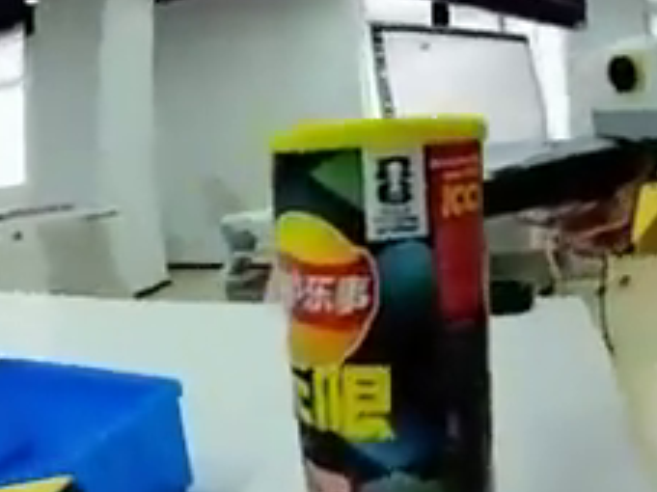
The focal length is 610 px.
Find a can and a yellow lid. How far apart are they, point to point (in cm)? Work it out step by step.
Can: at (380, 238), depth: about 16.1 cm
Yellow lid: at (395, 131), depth: about 16.0 cm
Offset across the image: about 2.8 cm
Depth offset = 16.1 - 16.0 = 0.1 cm
Straight-line distance = sqrt(offset across the image^2 + depth offset^2) = sqrt(2.8^2 + 0.1^2) = 2.8 cm
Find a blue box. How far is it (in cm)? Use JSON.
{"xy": [27, 421], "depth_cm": 35.3}
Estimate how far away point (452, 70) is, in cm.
106.9
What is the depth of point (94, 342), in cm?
64.1
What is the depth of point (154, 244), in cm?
453.8
